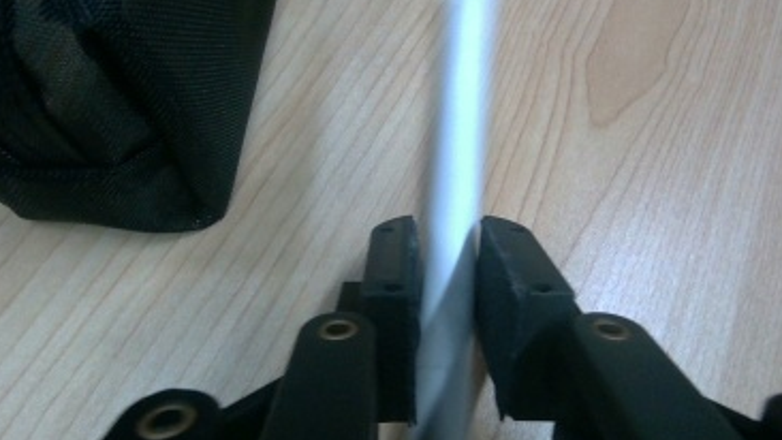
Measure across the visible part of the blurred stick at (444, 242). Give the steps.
Real span ≈ 1.1 cm
Opposite edges: (423, 241), (474, 244)
Span in the image = √((474 − 423)² + (244 − 241)²) = 51 px
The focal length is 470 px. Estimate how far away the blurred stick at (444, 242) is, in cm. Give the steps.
Depth = focal length × real span / span in the image = 470 × 1.1 / 51 = 10.1 cm
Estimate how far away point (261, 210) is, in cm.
12.0
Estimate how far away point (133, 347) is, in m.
0.11
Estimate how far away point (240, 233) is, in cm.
11.8
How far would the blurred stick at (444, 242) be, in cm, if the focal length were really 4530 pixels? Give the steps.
Depth = focal length × real span / span in the image = 4530 × 1.1 / 51 = 97.7 cm
